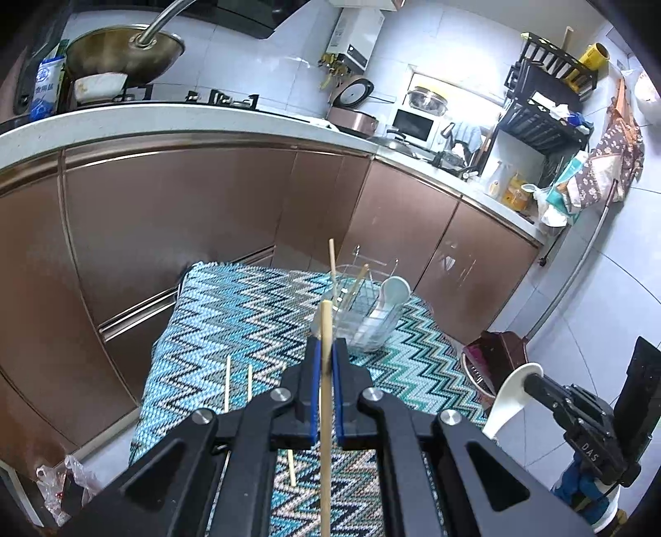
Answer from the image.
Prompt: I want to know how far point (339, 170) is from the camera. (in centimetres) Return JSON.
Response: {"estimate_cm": 88.6}

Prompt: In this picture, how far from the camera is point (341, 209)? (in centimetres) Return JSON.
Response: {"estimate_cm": 110.0}

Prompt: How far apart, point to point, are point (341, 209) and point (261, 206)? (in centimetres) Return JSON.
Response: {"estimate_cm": 53.9}

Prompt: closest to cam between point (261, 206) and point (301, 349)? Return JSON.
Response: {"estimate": "point (301, 349)"}

